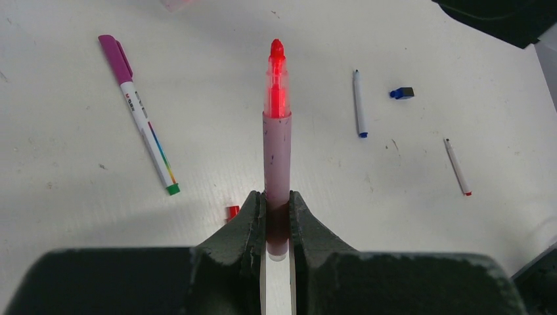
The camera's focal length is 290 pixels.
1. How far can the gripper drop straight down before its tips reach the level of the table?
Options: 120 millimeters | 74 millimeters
120 millimeters
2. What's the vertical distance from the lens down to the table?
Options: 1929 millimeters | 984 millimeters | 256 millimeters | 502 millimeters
256 millimeters
